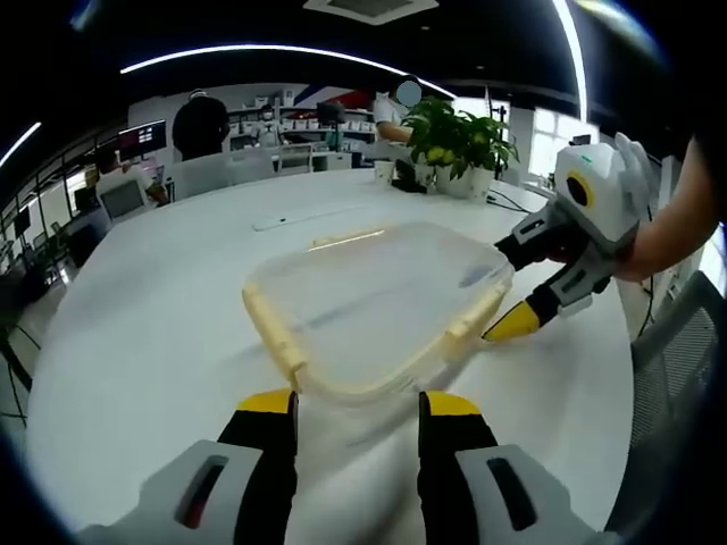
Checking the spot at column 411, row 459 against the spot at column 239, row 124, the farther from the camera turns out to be the spot at column 239, row 124.
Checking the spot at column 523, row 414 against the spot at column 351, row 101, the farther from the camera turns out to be the spot at column 351, row 101.
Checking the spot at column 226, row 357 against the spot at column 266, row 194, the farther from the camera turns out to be the spot at column 266, row 194.
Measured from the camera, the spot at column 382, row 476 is ten centimetres away.
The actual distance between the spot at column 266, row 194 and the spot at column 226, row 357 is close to fifty-eight centimetres.
